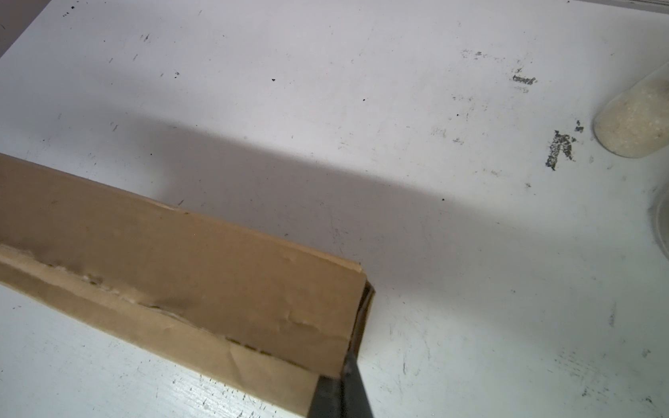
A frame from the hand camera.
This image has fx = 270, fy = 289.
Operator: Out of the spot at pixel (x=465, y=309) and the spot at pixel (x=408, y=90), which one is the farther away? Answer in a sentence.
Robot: Between the spot at pixel (x=408, y=90) and the spot at pixel (x=465, y=309), the one that lies farther from the camera is the spot at pixel (x=408, y=90).
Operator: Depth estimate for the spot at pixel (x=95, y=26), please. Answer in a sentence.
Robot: The photo places the spot at pixel (x=95, y=26) at a depth of 0.450 m.
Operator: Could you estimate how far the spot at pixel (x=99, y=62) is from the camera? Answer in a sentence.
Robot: From where the picture was taken, the spot at pixel (x=99, y=62) is about 0.421 m away.
